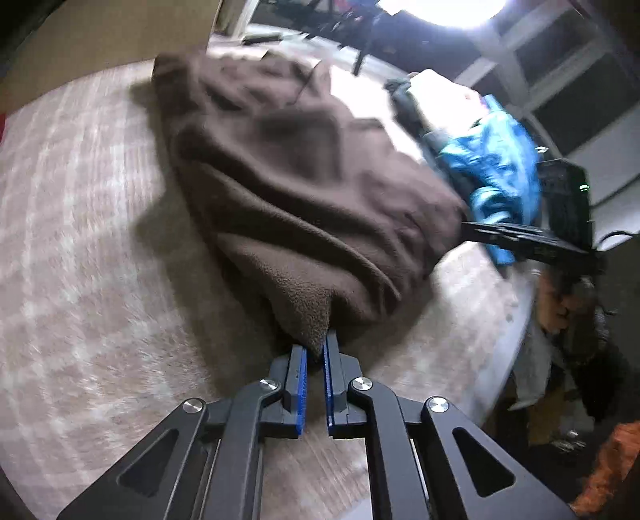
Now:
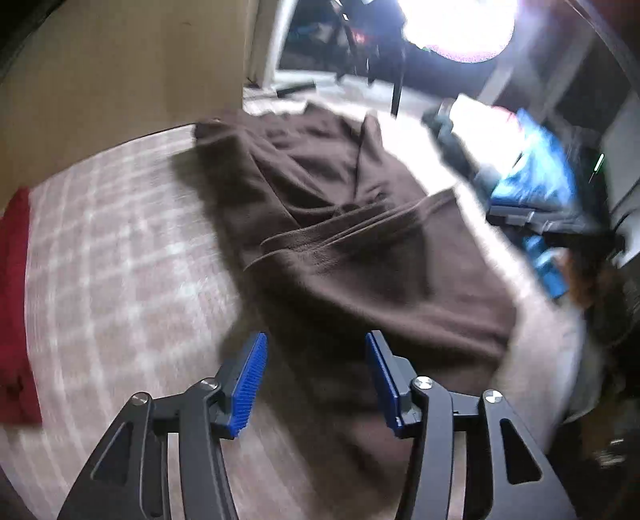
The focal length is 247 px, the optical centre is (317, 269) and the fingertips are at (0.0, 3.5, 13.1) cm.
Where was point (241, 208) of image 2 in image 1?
[180, 116]
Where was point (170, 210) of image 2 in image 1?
[120, 121]
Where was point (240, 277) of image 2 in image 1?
[167, 170]
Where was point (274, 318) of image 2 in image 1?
[189, 188]
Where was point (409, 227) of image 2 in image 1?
[322, 121]
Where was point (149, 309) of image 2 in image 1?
[82, 196]
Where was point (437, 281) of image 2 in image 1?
[350, 174]
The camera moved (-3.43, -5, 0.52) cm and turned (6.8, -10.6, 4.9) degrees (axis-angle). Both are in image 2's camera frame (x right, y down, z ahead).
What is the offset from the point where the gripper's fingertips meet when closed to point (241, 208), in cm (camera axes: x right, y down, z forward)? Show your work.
Match in image 1: (180, 116)
Lens distortion: too large to triangulate
Depth ≈ 15.4 cm
Right of the camera ≈ -5.0 cm
Down from the camera ≈ -4.0 cm
From the fingertips = (right, down, depth) - fingertips = (-5.0, -4.0, 15.4) - (0.0, 3.5, 13.1) = (-5.0, -7.5, 2.3) cm
Between the fingers? no
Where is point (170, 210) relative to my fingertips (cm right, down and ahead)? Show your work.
Match in image 1: (120, 121)
Lens distortion: too large to triangulate
Depth ≈ 17.5 cm
Right of the camera ≈ -12.3 cm
Down from the camera ≈ -5.0 cm
From the fingertips = (right, down, depth) - fingertips = (-12.3, -5.0, 17.5) - (0.0, 3.5, 13.1) = (-12.3, -8.5, 4.4) cm
Between the fingers? no
